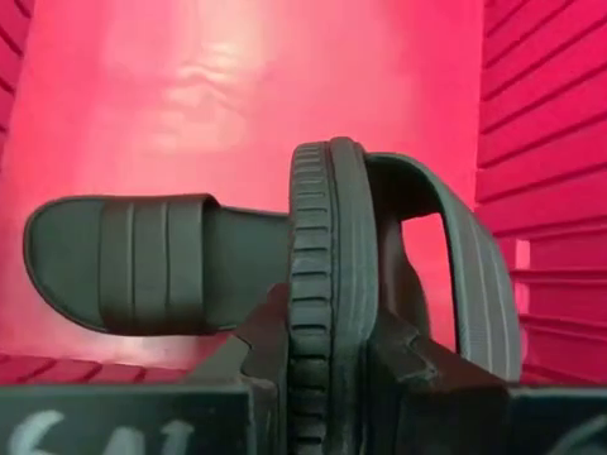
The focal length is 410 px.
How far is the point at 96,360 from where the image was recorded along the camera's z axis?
0.300 m

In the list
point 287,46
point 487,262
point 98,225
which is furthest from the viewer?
point 287,46

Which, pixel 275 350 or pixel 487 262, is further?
pixel 487 262

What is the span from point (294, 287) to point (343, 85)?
31.3 centimetres

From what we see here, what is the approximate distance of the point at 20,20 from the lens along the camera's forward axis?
308 mm

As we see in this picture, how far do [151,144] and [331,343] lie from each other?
0.968 feet

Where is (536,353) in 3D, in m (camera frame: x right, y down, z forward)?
(0.166, 0.090, 0.299)

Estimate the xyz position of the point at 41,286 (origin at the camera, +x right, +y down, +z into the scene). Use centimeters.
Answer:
(-18.7, 4.2, 27.8)

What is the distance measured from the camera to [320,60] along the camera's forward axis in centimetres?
36.4

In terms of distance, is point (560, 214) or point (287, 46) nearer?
point (560, 214)

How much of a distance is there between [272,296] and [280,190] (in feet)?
0.836

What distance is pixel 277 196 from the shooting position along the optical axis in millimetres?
344

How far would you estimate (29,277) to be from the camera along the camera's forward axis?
0.907 ft

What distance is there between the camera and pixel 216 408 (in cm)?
3.5

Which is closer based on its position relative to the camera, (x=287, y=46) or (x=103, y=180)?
(x=103, y=180)

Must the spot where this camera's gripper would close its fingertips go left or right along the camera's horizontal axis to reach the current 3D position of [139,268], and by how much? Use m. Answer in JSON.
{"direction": "left", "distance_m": 0.114}

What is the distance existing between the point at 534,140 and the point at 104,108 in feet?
1.117

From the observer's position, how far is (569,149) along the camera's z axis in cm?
29.0

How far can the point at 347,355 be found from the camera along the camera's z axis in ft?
0.268

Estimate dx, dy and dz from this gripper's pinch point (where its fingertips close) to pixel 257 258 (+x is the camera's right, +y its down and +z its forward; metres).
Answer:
(-0.040, 0.004, 0.212)

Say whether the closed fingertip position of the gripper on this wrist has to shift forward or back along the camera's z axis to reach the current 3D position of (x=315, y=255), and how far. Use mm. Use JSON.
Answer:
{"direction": "back", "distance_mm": 18}

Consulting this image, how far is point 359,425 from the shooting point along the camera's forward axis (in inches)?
3.21

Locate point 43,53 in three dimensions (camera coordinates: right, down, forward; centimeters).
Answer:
(-21.2, -14.2, 32.0)

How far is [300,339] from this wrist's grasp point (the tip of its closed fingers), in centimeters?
2.8

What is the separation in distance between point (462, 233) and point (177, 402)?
9.9cm

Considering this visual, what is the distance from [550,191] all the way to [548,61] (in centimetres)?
10.2

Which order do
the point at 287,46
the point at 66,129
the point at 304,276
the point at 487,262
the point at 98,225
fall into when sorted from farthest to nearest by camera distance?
the point at 287,46 > the point at 66,129 > the point at 98,225 > the point at 487,262 > the point at 304,276
